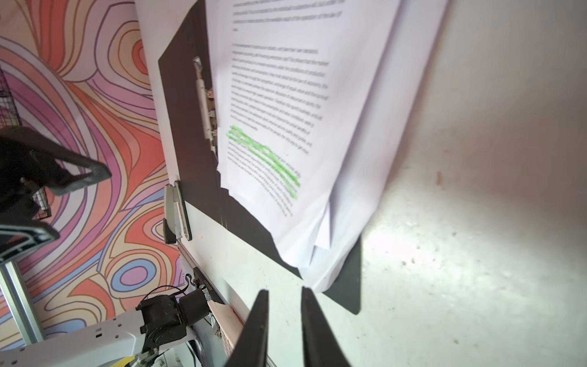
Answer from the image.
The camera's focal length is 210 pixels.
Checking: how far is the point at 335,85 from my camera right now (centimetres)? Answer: I'd estimate 13.8 cm.
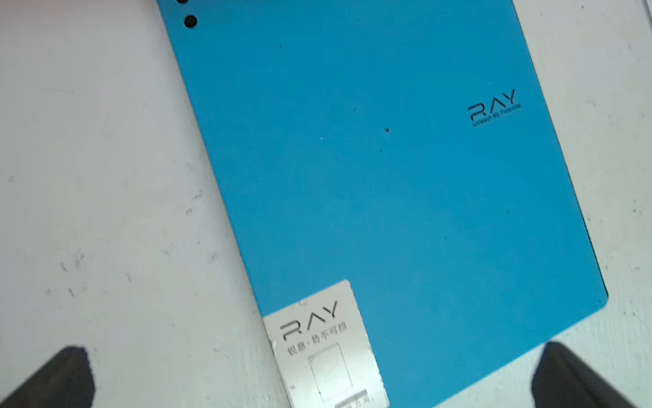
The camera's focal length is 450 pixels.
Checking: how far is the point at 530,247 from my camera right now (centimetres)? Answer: I'd estimate 33.4 cm.
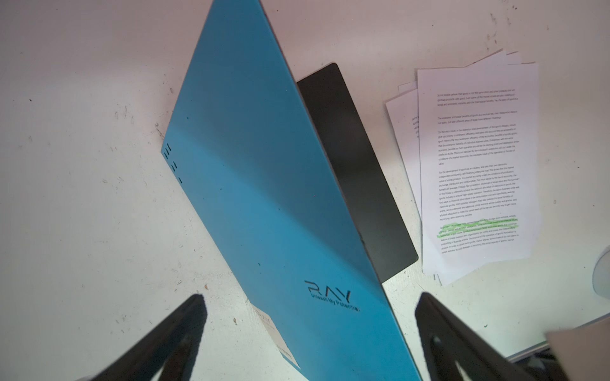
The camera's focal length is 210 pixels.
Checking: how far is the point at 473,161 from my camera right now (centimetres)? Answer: I'd estimate 34.1 cm.
